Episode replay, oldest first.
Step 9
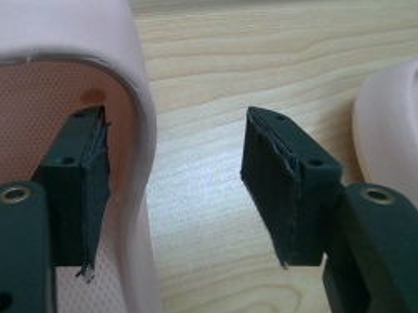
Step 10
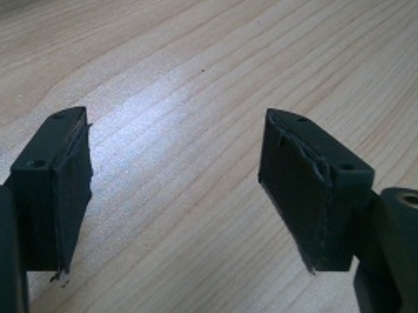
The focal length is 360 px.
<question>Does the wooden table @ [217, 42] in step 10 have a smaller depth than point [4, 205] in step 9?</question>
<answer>No</answer>
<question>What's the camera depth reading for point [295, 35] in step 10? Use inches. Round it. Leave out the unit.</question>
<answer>8</answer>
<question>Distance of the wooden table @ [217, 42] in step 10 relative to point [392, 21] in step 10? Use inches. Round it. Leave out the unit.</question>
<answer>5</answer>
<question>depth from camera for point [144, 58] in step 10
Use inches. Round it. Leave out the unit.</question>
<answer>6</answer>
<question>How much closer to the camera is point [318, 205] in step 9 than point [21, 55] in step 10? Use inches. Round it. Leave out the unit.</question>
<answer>2</answer>
